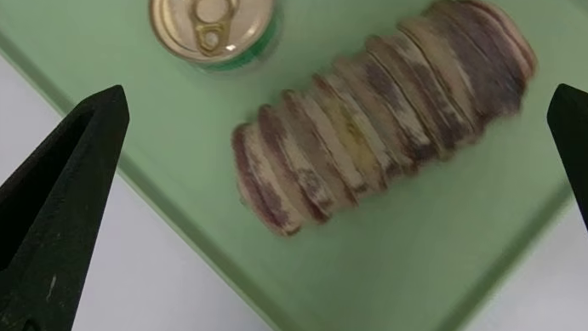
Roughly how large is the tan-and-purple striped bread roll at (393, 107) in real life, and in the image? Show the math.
True size ≈ 15.2 cm
Edges: (243, 203), (518, 29)
Apparent size = √((518 − 243)² + (203 − 29)²) = 325 px
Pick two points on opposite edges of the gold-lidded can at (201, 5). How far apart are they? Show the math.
True size ≈ 6.4 cm
Edges: (149, 7), (272, 4)
Apparent size = √((272 − 149)² + (7 − 4)²) = 123 px
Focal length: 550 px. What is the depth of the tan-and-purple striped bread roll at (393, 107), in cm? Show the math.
Depth = focal length × true size / apparent size = 550 × 15.2 / 325 = 25.7 cm
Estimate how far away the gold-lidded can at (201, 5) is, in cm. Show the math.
Depth = focal length × true size / apparent size = 550 × 6.4 / 123 = 28.6 cm
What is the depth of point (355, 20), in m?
0.303
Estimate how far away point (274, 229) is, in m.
0.263
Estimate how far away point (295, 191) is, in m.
0.251
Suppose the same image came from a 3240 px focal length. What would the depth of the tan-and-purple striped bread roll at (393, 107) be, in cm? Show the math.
Depth = focal length × true size / apparent size = 3240 × 15.2 / 325 = 151.5 cm
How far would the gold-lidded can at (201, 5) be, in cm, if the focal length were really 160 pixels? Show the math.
Depth = focal length × true size / apparent size = 160 × 6.4 / 123 = 8.3 cm
